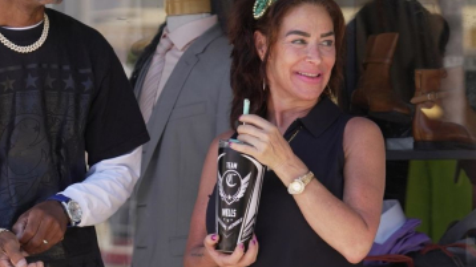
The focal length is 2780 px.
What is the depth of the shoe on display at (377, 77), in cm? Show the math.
Endpoints: (374, 34), (389, 121)
Real size ≈ 26.4 cm
Apparent size = √((389 − 374)² + (121 − 34)²) = 88 px
Depth = focal length × real size / apparent size = 2780 × 26.4 / 88 = 834.0 cm
